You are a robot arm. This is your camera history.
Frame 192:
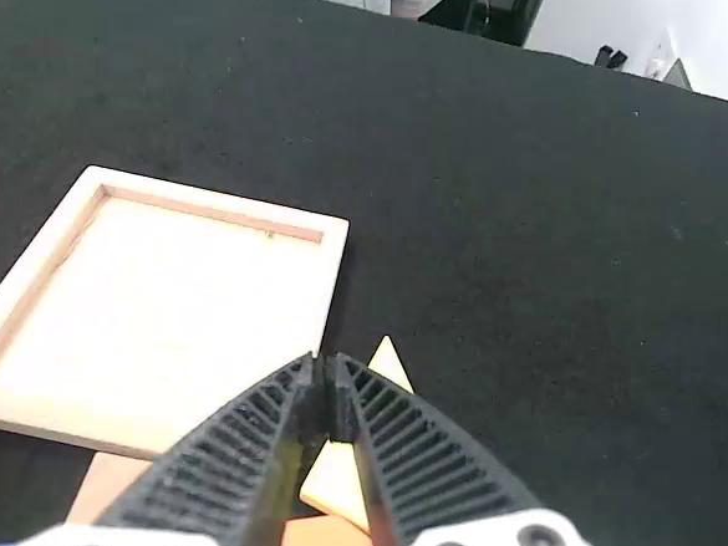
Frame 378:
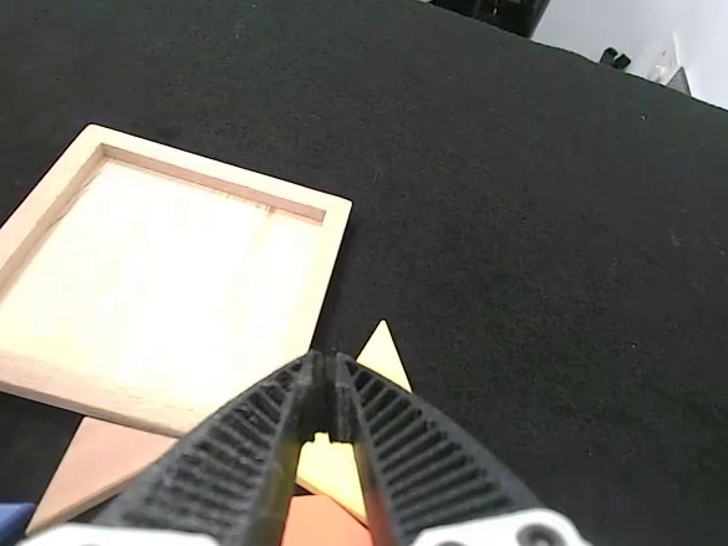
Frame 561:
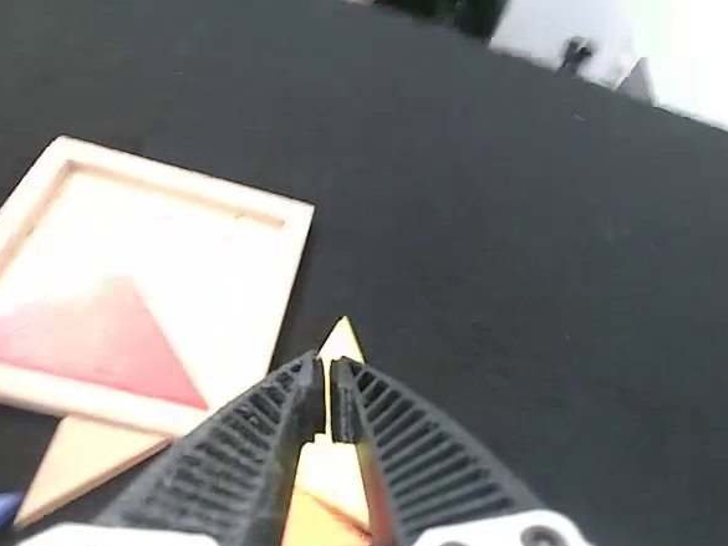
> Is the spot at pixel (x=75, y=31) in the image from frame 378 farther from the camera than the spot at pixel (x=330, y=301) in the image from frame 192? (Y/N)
Y.
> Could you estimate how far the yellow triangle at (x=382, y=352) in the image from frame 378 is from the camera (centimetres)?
20.9 centimeters.
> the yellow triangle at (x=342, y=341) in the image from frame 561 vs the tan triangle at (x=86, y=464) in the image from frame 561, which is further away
The yellow triangle.
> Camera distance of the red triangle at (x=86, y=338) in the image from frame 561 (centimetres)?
20.6 centimeters.
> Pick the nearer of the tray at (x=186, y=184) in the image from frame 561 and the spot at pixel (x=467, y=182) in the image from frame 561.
The tray at (x=186, y=184) in the image from frame 561.
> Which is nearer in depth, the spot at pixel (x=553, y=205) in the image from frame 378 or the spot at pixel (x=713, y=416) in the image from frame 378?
The spot at pixel (x=713, y=416) in the image from frame 378.
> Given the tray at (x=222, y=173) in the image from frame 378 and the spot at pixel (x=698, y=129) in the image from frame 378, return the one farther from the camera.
The spot at pixel (x=698, y=129) in the image from frame 378.
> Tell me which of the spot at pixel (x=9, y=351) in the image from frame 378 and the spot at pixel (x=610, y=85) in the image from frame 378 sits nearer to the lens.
The spot at pixel (x=9, y=351) in the image from frame 378.
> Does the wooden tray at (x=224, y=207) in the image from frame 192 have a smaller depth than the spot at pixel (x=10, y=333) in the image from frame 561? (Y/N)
N.
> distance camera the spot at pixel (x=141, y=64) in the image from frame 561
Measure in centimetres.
29.7 centimeters.
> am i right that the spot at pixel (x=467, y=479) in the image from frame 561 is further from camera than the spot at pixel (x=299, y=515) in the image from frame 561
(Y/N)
N.
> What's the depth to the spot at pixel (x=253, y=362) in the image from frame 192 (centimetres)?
20.6 centimeters.
